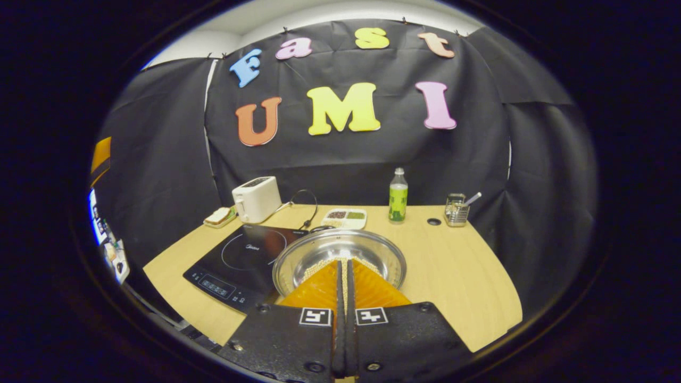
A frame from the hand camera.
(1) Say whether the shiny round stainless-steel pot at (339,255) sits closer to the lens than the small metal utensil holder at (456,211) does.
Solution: Yep.
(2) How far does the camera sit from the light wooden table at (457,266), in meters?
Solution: Around 0.325 metres.
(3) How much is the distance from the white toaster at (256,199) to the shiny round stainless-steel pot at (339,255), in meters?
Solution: Around 0.389 metres.
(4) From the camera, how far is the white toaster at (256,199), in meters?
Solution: Around 0.582 metres.
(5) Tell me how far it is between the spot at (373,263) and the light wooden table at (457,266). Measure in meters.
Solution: Around 0.225 metres.
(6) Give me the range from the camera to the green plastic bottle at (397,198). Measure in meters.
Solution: Around 0.540 metres.
